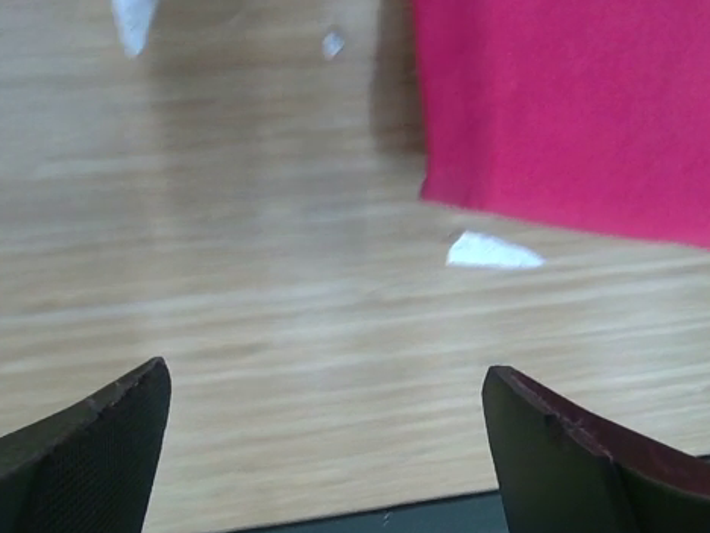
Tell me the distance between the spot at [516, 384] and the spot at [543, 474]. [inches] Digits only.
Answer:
0.9
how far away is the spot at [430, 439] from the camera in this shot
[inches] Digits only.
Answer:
9.9
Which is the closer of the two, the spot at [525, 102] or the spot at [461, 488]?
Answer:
spot at [525, 102]
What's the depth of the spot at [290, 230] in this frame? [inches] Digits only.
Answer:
7.0
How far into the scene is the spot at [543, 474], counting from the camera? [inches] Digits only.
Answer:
4.2
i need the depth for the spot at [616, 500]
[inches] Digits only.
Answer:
3.2
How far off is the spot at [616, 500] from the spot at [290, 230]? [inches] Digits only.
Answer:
4.7
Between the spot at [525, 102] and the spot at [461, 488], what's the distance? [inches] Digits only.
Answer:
7.6
